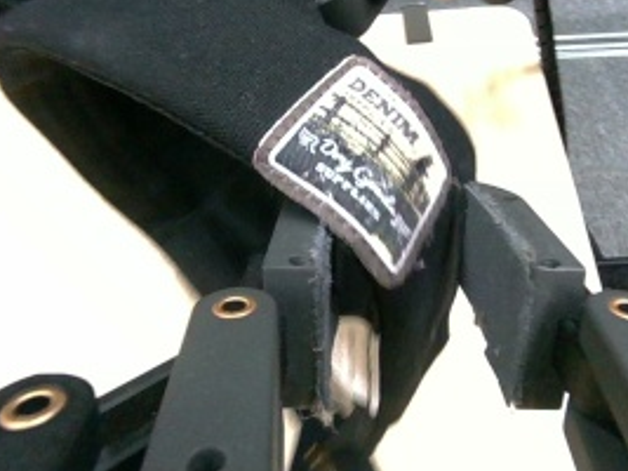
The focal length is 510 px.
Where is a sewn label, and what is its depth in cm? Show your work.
Position in the image: (349, 154)
Edges: (301, 102), (431, 221)
Size in the image = √((431 - 301)² + (221 - 102)²) = 176 px
True size ≈ 4.0 cm
Depth = focal length · true size / size in the image = 510 · 4.0 / 176 = 11.6 cm
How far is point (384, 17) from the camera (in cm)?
41.4
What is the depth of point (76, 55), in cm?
9.5
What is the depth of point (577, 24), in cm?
140.4
